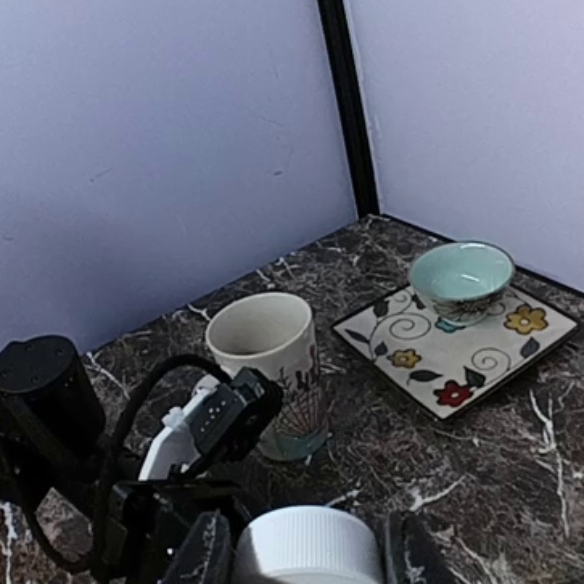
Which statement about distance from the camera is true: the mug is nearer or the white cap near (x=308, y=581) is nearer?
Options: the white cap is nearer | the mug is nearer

the white cap is nearer

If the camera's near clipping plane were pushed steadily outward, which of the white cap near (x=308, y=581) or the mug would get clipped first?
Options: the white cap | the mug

the white cap

